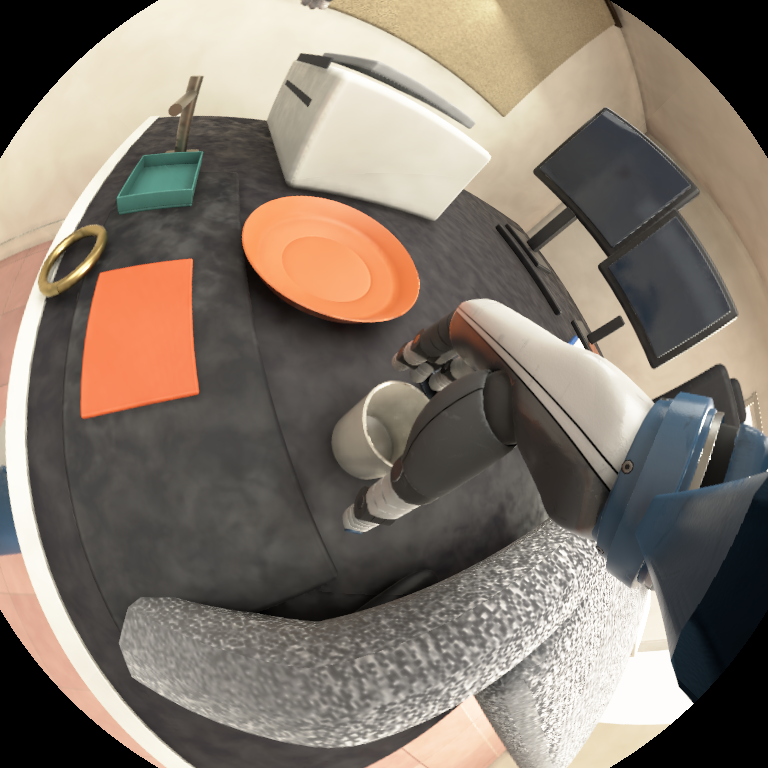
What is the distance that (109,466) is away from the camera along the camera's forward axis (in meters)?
0.137

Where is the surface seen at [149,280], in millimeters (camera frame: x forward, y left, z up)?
(208, 269, 119)

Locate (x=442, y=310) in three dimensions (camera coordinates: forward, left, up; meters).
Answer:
(0.499, -0.113, 0.143)

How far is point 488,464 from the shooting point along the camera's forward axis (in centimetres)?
10.6

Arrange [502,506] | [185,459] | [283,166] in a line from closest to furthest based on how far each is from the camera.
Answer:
[185,459] < [502,506] < [283,166]

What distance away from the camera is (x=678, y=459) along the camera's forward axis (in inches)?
1.32

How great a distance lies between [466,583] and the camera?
0.172 m

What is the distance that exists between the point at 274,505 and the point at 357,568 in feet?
0.369

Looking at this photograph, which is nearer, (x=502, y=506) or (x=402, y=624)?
(x=402, y=624)

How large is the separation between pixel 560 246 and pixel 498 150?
1.561 metres

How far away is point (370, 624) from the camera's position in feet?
0.443

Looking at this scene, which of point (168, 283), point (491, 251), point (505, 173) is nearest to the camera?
point (168, 283)

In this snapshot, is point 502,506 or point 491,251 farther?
point 491,251

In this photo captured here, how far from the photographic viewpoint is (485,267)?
2.449 feet

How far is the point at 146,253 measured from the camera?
219 mm

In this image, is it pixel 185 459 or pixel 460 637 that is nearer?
pixel 460 637

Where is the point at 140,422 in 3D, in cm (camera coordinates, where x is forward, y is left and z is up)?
(17.0, 21.9, -3.5)

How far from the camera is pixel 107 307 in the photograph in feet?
0.558

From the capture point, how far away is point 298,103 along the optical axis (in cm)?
34.4

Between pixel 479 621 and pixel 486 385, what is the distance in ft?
0.566

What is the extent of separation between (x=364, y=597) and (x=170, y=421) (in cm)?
26.1

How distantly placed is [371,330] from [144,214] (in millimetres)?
415

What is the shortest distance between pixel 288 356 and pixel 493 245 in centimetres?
100.0
